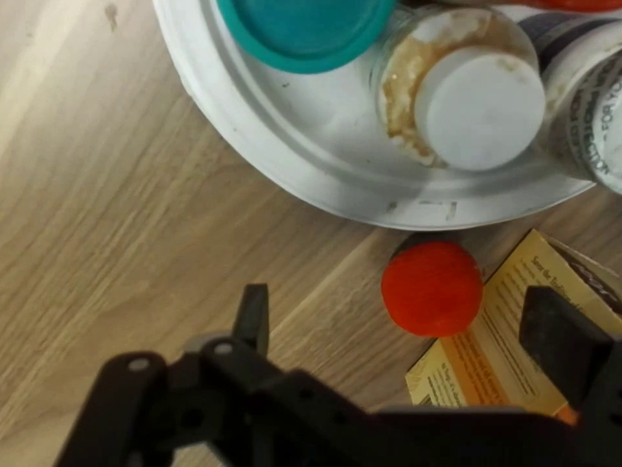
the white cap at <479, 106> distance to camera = 10.5 centimetres
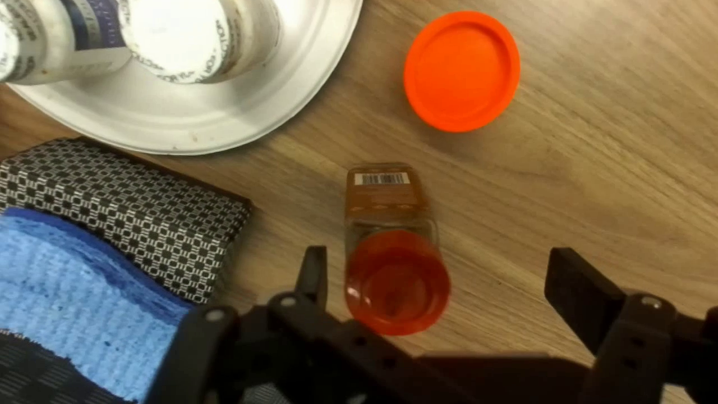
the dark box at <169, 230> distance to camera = 20.9 centimetres
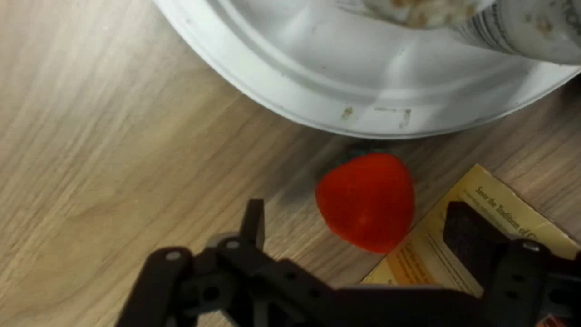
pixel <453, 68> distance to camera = 14.7 centimetres
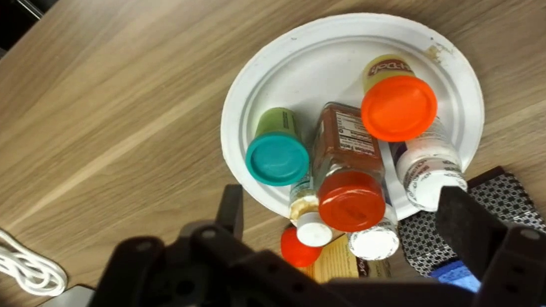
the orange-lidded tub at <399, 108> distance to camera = 25.3 centimetres
